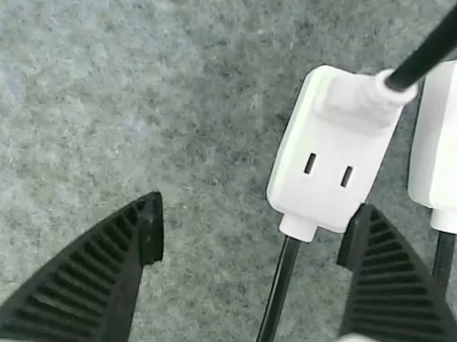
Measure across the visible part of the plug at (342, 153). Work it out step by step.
Real size ≈ 3.2 cm
Edge pixels: (286, 126), (377, 171)
Size in pixels = sqrt((377 - 286)^2 + (171 - 126)^2) = 102 px
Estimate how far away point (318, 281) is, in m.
0.162
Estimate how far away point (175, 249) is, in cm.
16.2
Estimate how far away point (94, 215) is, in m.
0.162
